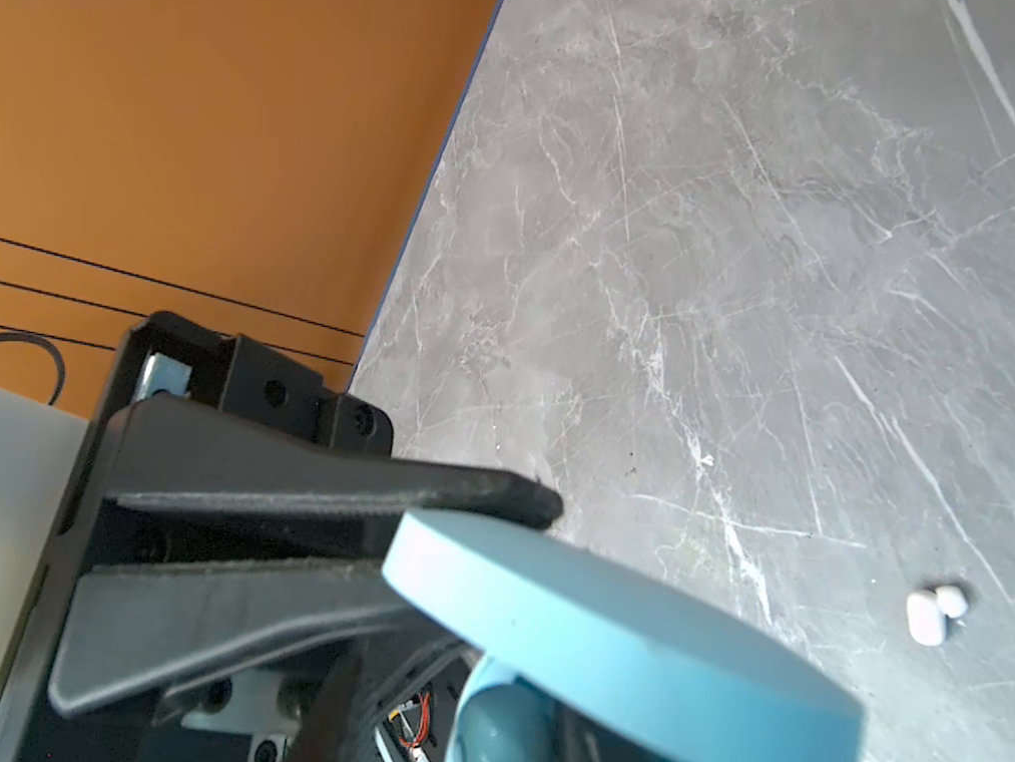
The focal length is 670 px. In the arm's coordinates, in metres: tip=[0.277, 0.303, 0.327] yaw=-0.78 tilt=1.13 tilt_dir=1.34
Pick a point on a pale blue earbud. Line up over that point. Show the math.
Pale blue earbud: pixel (499, 760)
Going straight down, the gripper lands at: (475, 685)
Error right in the picture ≈ 0.004 m
Error up in the picture ≈ -0.009 m
Picture right, in the arm's axes = (cos(yaw), sin(yaw)) = (cos(-0.78), sin(-0.78)) = (0.711, -0.703)
Picture up, in the arm's axes = (-sin(yaw), cos(yaw)) = (0.703, 0.711)
Move = error right × picture right + error up × picture up = 0.004 × (0.711, -0.703) + (-0.009) × (0.703, 0.711) = (-0.003, -0.009) m
New position = tip + move = (0.277, 0.303) + (-0.003, -0.009) = (0.274, 0.294) m
Distance to move = √((-0.003)² + (-0.009)²) = 0.009 m
Already lined up (within 0.02 m)? 0.009 < 0.02, so yes
